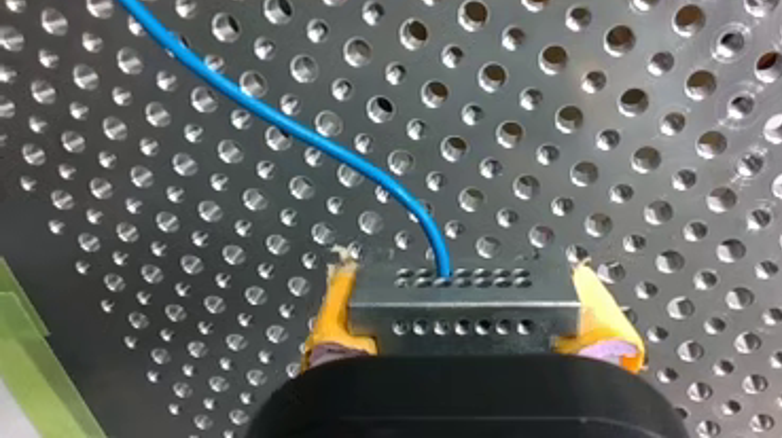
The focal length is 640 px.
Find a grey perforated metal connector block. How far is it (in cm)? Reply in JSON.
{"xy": [496, 309], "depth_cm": 10.8}
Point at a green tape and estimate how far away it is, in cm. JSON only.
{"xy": [39, 384], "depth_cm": 30.9}
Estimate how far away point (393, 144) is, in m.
0.221
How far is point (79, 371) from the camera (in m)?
0.301
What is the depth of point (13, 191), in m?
0.258
